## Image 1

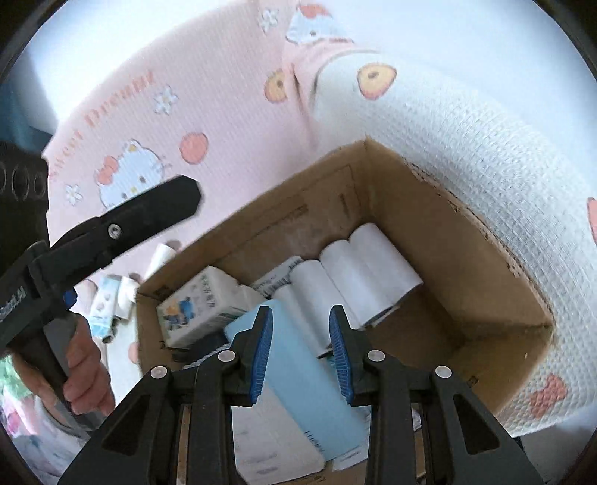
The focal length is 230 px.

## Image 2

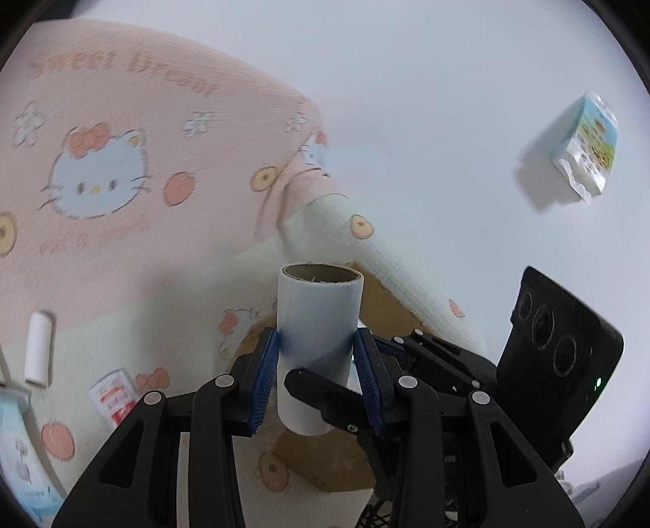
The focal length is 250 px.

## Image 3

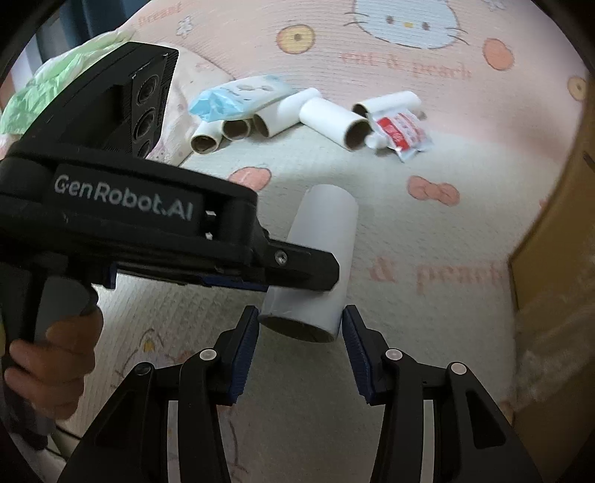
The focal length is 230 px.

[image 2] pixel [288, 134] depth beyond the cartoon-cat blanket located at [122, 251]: 19 centimeters.
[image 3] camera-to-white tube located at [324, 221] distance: 15 centimeters.
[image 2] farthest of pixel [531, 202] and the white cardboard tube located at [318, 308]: Pixel [531, 202].
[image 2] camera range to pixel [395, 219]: 55 centimeters.
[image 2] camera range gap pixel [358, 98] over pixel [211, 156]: 12 centimeters.
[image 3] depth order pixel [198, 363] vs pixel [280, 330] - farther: Pixel [280, 330].
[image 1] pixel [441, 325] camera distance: 26 centimeters.
